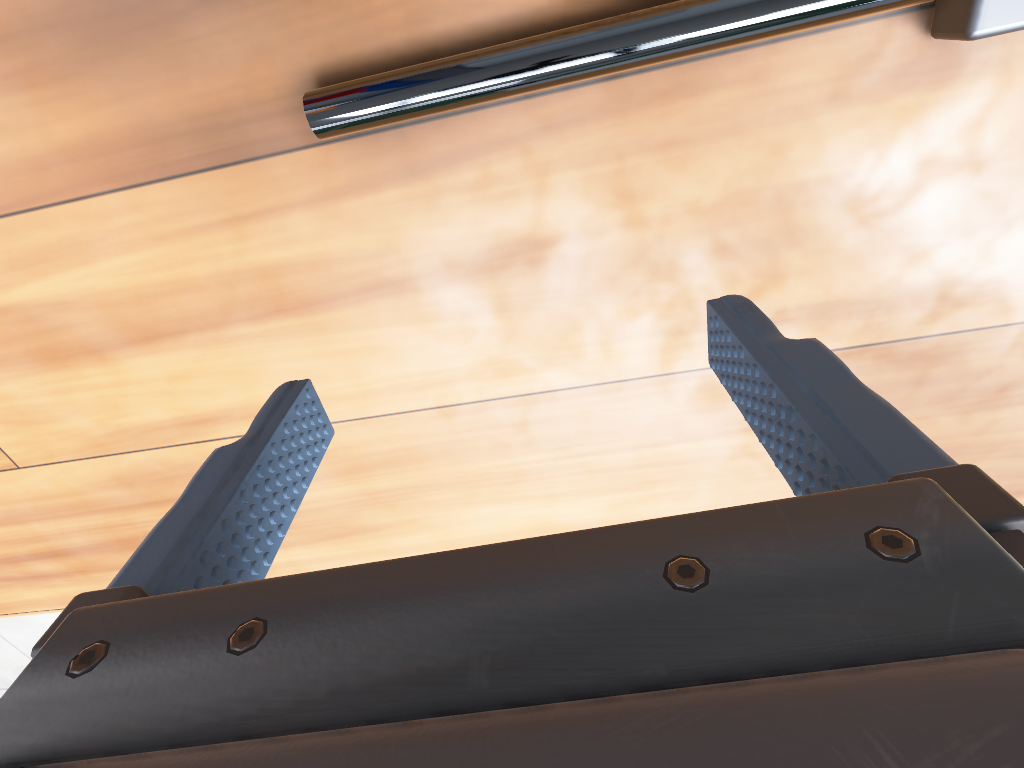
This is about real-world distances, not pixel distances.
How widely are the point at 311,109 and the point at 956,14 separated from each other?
0.208 meters

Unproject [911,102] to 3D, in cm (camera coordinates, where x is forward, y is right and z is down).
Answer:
(19.1, 14.2, -10.0)

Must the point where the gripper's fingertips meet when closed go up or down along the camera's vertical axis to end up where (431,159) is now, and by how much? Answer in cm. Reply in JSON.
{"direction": "up", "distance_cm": 8.3}

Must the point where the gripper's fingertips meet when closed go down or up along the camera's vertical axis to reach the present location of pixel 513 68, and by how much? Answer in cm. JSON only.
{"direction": "up", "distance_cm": 10.0}

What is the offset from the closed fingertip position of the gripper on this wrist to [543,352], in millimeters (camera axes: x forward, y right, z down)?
(102, 16, -11)

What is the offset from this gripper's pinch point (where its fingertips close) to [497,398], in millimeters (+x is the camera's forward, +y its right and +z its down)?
(119, -6, 11)

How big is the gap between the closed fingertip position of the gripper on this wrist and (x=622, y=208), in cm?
10.3

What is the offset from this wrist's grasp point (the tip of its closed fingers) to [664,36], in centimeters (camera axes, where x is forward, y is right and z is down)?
(1.7, 4.9, -10.6)

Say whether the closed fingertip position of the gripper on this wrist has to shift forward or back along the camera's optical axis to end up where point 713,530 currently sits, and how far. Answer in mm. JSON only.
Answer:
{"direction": "back", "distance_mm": 92}

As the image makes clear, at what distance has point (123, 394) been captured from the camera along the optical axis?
279mm

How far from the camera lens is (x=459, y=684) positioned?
52 millimetres

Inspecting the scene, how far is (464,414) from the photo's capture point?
0.278 meters

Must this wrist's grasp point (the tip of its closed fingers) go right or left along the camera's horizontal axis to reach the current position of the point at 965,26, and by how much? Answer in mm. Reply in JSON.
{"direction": "right", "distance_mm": 138}

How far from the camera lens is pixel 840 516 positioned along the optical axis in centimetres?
5.9

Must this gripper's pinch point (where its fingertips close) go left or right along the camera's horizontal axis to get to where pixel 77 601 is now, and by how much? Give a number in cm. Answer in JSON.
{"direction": "left", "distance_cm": 7.0}

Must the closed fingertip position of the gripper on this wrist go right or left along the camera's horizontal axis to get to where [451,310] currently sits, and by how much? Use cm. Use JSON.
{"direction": "left", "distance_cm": 2.6}

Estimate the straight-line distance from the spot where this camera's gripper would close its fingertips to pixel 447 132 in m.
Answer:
0.106

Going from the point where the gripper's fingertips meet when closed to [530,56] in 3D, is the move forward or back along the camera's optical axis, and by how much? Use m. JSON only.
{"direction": "forward", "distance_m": 0.022}
